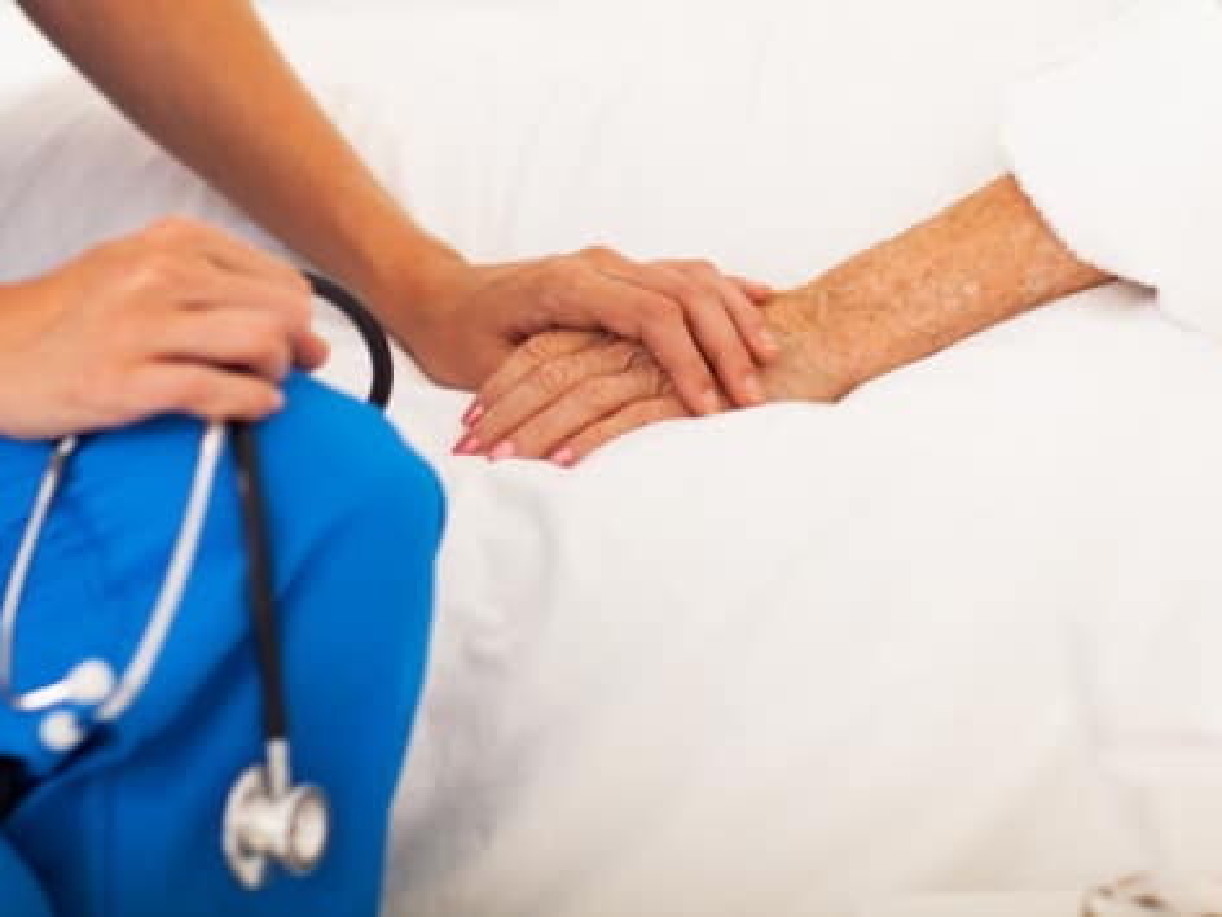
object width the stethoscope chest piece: 5 centimeters
